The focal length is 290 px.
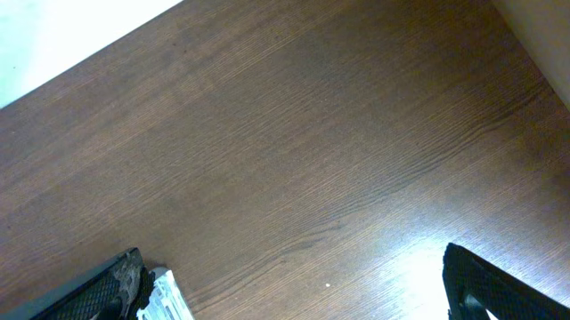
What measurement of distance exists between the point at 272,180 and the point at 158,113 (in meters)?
0.201

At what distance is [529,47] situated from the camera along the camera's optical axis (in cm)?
42.6

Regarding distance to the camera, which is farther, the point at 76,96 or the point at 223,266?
the point at 76,96

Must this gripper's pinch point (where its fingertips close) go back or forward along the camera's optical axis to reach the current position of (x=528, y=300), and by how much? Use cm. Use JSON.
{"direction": "back", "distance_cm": 3.3}

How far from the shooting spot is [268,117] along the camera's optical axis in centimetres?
43.1

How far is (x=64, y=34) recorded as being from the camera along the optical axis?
15.47 inches

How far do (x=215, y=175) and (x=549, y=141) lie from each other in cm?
49.2

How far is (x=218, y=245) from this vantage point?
1.370 ft

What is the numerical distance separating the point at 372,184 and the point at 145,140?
0.343m

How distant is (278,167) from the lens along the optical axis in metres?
0.425

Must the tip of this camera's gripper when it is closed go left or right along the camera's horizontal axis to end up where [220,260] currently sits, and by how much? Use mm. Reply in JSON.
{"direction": "left", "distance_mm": 89}

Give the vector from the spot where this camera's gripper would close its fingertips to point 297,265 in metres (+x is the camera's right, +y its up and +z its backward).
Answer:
(0.022, -0.118, -0.318)

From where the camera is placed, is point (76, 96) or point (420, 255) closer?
point (420, 255)

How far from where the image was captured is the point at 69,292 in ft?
0.222

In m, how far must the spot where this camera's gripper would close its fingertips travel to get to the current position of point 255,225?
0.332

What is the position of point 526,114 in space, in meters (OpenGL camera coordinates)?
(0.360, 0.066, -0.421)

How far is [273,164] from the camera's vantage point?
0.425m

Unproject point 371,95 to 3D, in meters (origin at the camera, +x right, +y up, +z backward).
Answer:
(0.133, 0.095, -0.430)

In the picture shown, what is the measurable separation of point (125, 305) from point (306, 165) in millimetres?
352

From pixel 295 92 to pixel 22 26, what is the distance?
35.4 cm

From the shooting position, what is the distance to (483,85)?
0.427 m

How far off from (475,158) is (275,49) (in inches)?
13.25

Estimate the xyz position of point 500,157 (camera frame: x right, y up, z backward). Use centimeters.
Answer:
(31.7, 0.2, -41.7)

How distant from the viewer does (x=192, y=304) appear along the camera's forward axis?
1.350 ft

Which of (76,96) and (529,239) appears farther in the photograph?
(76,96)
